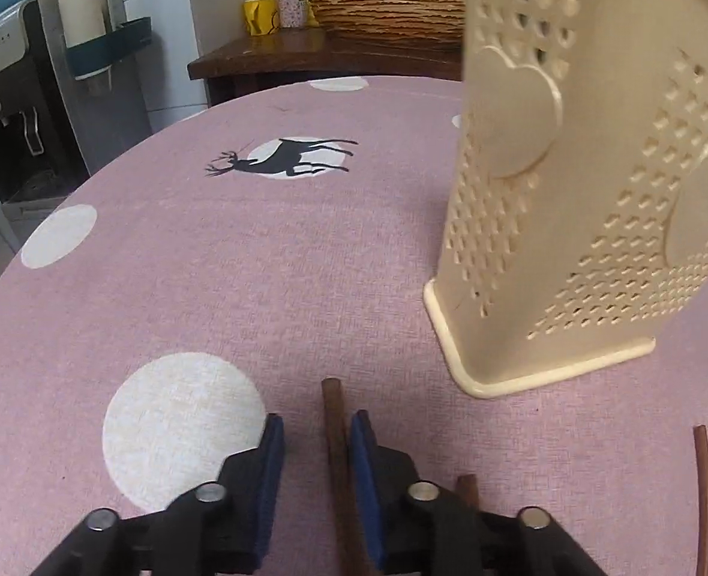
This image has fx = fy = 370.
Euclidean distance the surface at [506, 484] to the surface at [323, 328] (millimeters) = 98
the surface at [129, 307] distance from viewpoint (millimeters) = 159
the surface at [506, 484] z distance from camera (millimeters) = 112
the surface at [323, 328] depth (from camera) (millimeters) = 155
the surface at [611, 456] z-depth (millimeters) = 117
